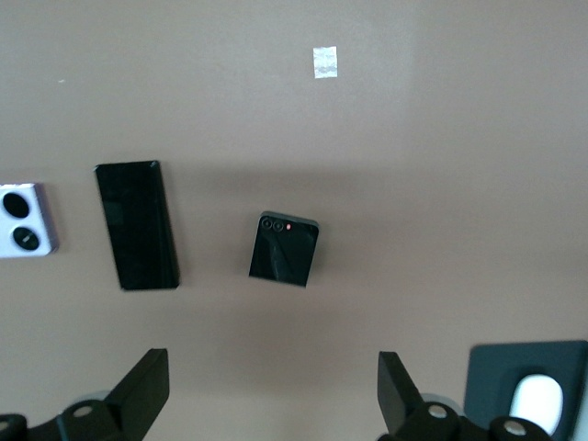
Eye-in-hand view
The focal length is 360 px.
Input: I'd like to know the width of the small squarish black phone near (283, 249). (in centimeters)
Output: 7.0 cm wide.
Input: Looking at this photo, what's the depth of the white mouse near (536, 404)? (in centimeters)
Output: Roughly 49.1 cm from the viewpoint.
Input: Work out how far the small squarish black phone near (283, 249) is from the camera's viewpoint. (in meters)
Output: 0.422 m.
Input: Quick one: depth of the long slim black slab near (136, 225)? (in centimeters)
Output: Maybe 41.2 cm.
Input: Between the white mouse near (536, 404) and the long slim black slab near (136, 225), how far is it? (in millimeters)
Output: ~581 mm
